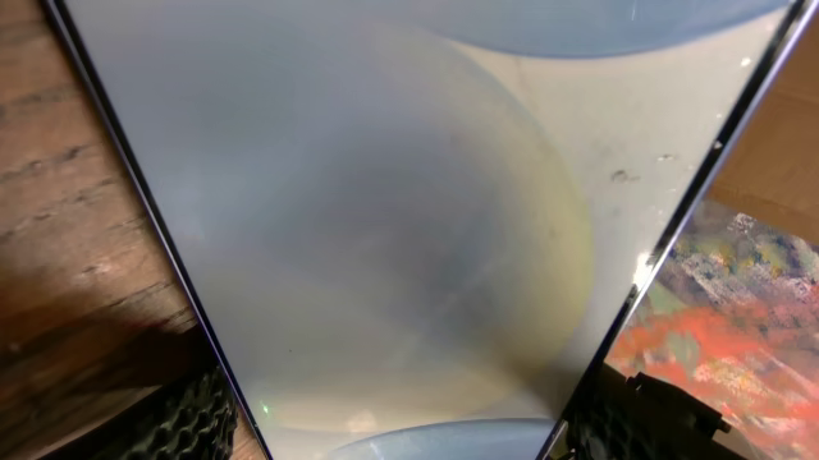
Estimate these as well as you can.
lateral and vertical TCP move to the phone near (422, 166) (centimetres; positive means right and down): [+0, -6]
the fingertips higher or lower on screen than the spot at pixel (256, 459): higher
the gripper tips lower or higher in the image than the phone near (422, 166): lower
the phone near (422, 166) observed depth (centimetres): 6
